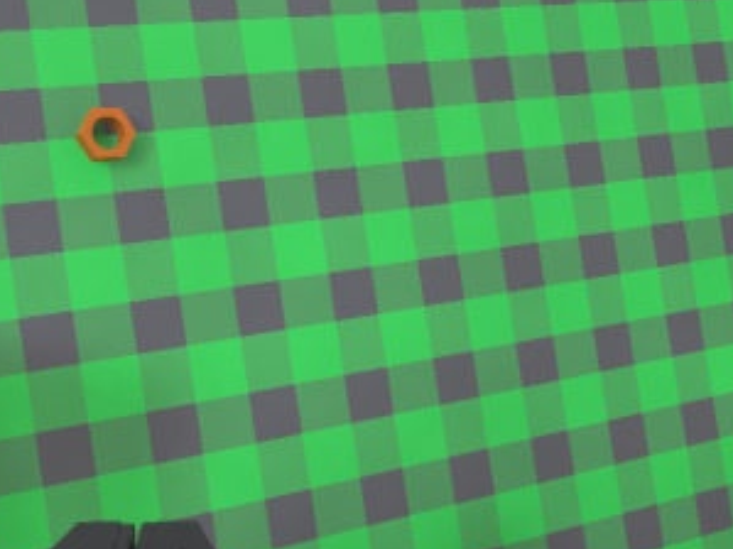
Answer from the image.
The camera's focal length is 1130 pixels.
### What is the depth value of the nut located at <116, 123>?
The nut located at <116, 123> lies at roughly 0.219 meters from the camera.

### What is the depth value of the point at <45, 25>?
The point at <45, 25> lies at roughly 0.217 meters from the camera.

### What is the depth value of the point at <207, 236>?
The point at <207, 236> lies at roughly 0.229 meters from the camera.

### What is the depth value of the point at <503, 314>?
The point at <503, 314> lies at roughly 0.260 meters from the camera.

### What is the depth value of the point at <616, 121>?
The point at <616, 121> lies at roughly 0.278 meters from the camera.

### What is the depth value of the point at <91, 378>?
The point at <91, 378> lies at roughly 0.216 meters from the camera.

